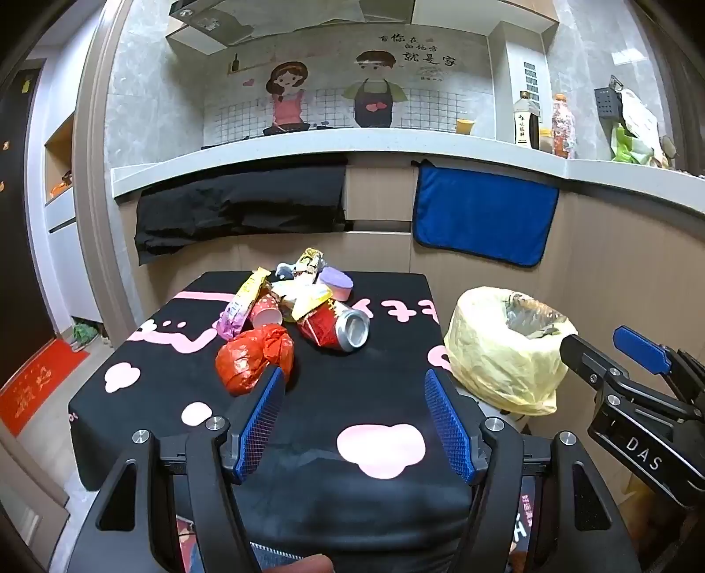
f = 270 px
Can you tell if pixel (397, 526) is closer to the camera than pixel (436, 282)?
yes
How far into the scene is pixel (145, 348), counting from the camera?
371 millimetres
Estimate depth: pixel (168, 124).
743 millimetres
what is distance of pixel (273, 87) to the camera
895 millimetres
